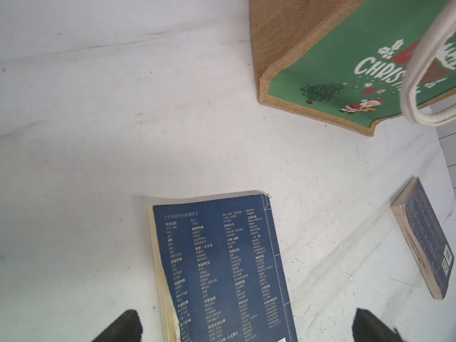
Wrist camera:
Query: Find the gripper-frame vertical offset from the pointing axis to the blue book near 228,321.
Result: Down by 9.5 centimetres.
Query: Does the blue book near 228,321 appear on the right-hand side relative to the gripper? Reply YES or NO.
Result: NO.
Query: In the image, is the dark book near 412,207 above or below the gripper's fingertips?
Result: Above.
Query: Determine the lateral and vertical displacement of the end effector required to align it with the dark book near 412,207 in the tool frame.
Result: Right by 30.6 centimetres, then down by 10.9 centimetres.
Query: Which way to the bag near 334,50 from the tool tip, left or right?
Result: Right.
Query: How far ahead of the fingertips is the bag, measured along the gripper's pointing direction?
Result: 18.9 centimetres.
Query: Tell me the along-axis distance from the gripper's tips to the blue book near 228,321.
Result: 6.6 centimetres.
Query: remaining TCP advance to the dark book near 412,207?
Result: 28.2 centimetres.
